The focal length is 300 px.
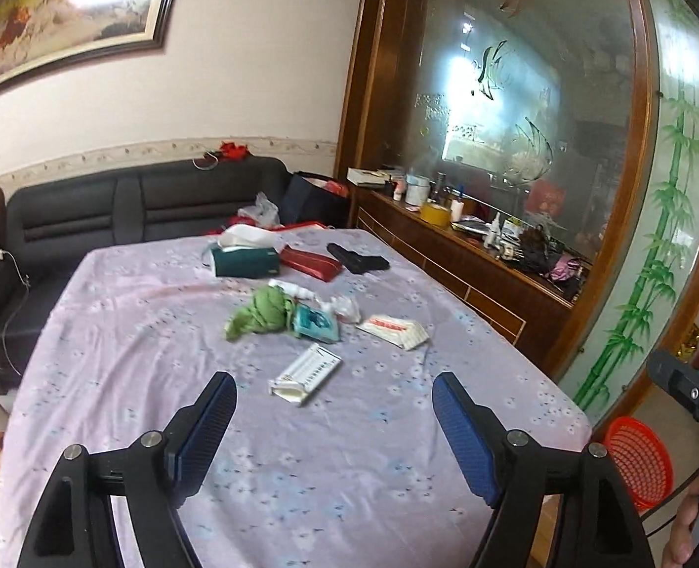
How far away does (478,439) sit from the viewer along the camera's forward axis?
7.6 centimetres

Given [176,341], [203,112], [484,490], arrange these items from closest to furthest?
[484,490], [176,341], [203,112]

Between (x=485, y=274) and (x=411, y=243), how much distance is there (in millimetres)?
335

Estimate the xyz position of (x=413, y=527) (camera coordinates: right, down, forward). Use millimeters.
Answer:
(71, 252, 237)

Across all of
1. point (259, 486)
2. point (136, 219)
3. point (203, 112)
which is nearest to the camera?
point (259, 486)

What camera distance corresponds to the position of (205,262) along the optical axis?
0.65 metres

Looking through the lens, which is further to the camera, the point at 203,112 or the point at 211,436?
the point at 203,112

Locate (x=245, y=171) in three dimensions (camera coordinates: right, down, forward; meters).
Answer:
(-0.560, -0.623, 1.516)

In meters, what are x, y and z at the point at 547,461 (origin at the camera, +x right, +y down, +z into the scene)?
(0.058, 0.050, 0.063)

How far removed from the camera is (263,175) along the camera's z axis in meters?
1.56

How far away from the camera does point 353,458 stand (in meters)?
0.31

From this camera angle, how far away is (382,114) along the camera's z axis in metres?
1.36

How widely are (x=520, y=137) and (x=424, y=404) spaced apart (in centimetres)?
87.6

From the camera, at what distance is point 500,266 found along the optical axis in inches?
29.69

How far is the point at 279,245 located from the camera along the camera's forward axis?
0.80m

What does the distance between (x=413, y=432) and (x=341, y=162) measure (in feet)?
5.13

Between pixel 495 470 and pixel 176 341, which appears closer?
pixel 495 470

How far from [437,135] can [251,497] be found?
4.266ft

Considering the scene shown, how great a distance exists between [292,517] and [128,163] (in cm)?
186.5

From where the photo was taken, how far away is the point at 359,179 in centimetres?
133.2

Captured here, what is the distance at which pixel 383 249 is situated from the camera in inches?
35.26

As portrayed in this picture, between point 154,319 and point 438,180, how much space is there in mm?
1039

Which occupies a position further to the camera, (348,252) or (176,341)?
(348,252)
